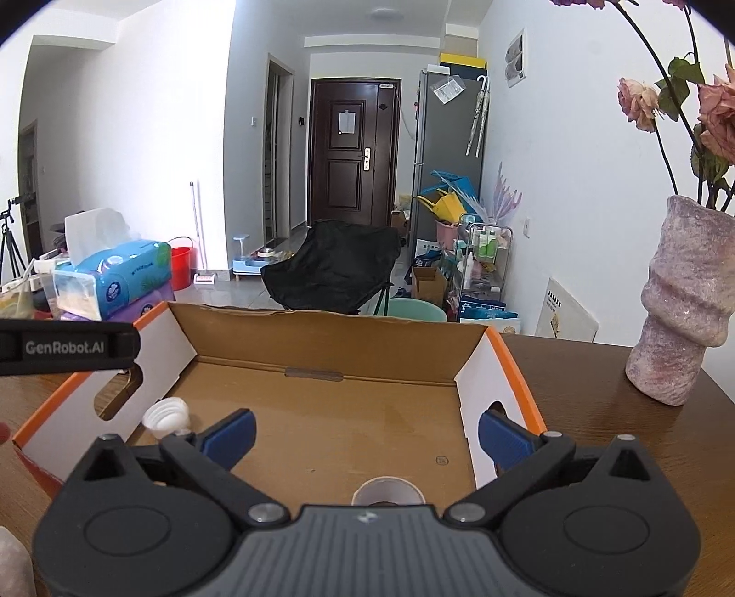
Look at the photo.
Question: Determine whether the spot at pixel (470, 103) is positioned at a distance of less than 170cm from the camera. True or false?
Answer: False

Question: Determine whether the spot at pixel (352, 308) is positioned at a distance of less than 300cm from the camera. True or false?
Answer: True

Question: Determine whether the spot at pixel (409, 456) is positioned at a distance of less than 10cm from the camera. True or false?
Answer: False

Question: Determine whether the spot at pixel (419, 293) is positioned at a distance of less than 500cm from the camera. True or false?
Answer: True

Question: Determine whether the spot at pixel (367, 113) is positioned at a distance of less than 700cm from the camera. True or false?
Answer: True

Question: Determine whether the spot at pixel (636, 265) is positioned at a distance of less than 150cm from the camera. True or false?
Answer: True

